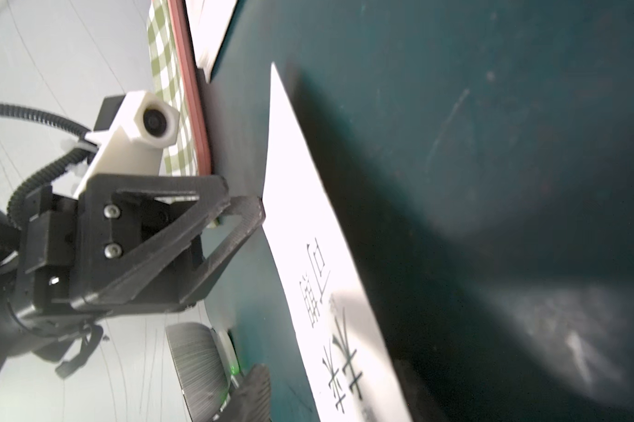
What movement along the gripper's own three axes takes its tips to the white page near (309, 227)? In centimetres, please.

Left 0.5 centimeters, then up 2.8 centimeters, then forward 4.1 centimeters

